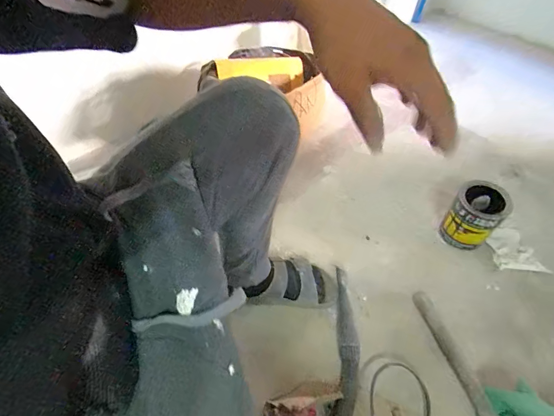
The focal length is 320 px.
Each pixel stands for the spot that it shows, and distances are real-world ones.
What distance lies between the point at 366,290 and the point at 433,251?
18.5cm

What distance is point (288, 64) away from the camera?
2.844ft

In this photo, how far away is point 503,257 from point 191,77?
2.829 feet

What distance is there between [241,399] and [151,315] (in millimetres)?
131

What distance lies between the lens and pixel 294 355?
0.628 meters

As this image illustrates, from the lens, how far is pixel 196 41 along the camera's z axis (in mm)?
825

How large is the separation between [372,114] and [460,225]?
574mm

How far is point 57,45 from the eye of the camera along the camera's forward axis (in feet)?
0.922

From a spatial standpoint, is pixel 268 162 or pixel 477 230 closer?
pixel 268 162

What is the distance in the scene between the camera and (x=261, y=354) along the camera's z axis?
25.04 inches

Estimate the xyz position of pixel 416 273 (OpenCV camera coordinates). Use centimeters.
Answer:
(31.0, 14.6, 72.3)

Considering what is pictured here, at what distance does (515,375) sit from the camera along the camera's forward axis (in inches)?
22.61

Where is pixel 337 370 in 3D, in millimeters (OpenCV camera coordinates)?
(112, 301, 602)

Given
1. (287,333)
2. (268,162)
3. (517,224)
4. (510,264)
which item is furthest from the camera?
(517,224)

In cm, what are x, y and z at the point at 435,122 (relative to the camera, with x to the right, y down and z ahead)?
(13.8, -7.4, 28.1)

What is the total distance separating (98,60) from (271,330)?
0.802 m

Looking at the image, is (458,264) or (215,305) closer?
(215,305)

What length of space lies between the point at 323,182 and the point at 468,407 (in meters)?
0.578

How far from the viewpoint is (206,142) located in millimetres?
366

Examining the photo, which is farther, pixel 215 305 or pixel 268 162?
pixel 268 162

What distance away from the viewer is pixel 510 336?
627 mm

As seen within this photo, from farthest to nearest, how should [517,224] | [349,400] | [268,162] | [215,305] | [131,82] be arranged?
[131,82] → [517,224] → [349,400] → [268,162] → [215,305]

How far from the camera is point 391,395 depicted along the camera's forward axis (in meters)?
0.581
